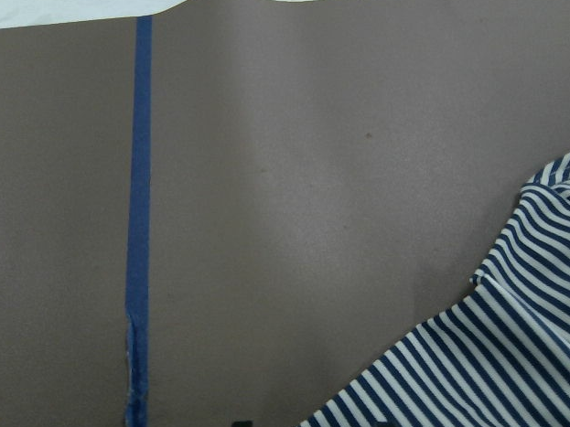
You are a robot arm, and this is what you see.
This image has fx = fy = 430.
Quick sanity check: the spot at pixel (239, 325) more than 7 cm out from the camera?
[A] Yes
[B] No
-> A
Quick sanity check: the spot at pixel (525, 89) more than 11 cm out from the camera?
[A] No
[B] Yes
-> B
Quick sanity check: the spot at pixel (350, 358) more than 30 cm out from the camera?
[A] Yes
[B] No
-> B
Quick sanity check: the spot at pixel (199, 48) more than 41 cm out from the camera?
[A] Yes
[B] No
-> B
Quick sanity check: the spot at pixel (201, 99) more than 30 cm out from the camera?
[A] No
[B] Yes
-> A
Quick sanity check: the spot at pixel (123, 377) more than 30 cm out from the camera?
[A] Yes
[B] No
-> B
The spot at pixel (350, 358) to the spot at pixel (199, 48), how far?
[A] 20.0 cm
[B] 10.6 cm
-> A
